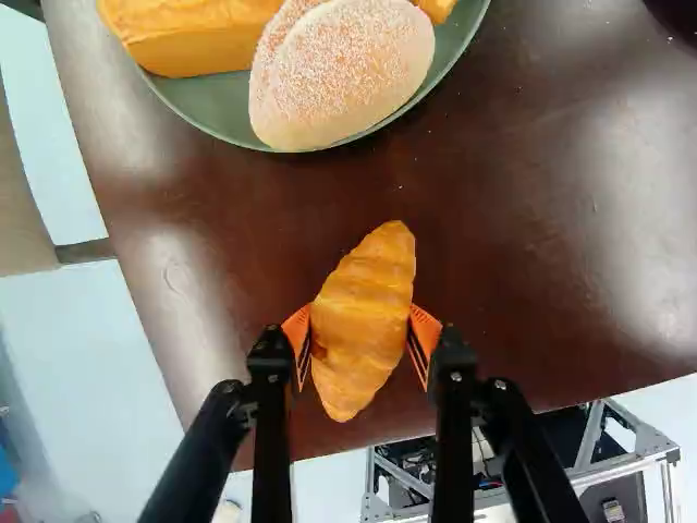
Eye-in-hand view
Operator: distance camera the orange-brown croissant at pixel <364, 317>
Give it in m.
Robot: 0.150
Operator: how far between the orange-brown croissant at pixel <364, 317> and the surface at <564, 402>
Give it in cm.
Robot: 17.4
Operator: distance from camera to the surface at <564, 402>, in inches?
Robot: 7.5
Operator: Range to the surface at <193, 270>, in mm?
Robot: 204
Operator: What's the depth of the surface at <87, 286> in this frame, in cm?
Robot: 104.7
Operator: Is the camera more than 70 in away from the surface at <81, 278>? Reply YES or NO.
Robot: NO
